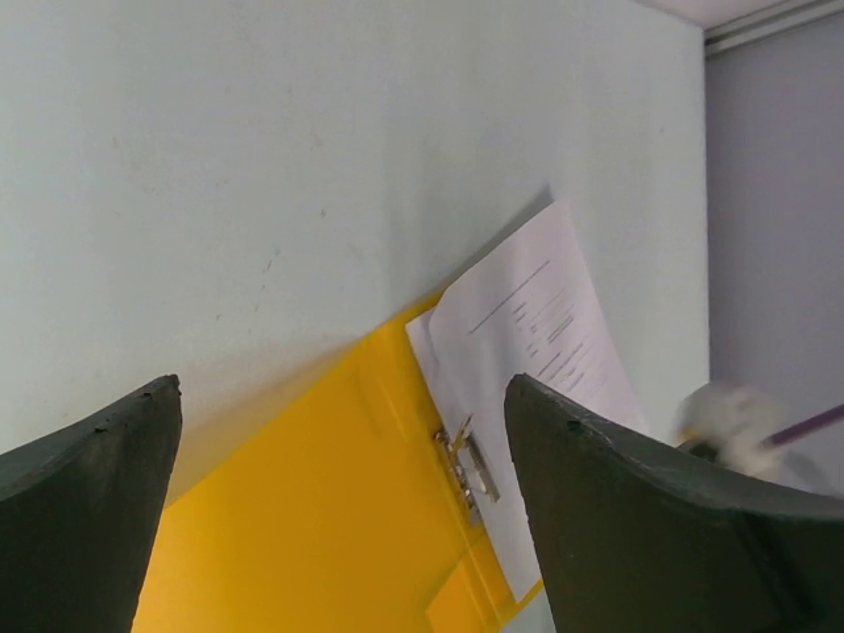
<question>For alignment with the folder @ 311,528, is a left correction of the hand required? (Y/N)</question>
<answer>Y.</answer>
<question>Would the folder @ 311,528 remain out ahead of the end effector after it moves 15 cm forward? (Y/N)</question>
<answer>N.</answer>
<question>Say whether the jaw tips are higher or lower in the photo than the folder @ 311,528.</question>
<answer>Higher.</answer>
